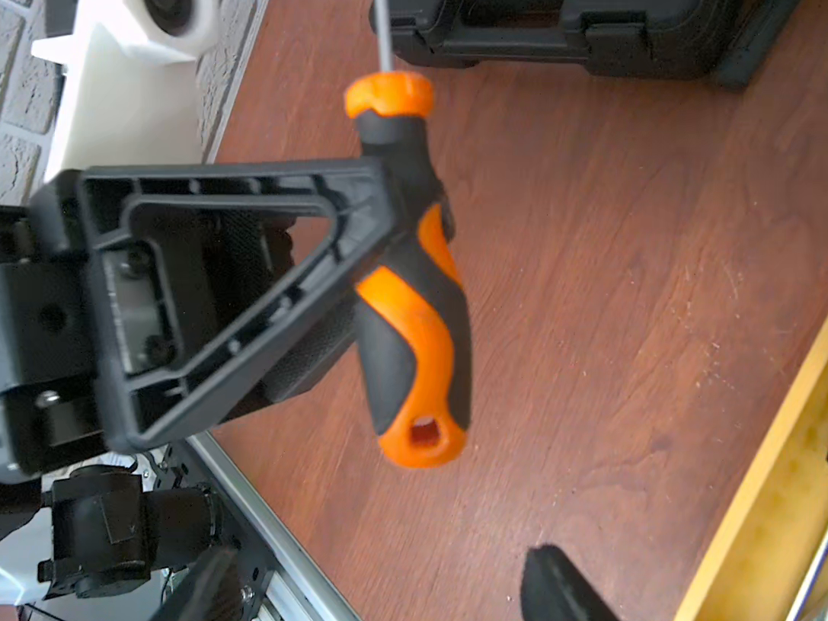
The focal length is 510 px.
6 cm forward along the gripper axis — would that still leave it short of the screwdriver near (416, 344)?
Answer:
no
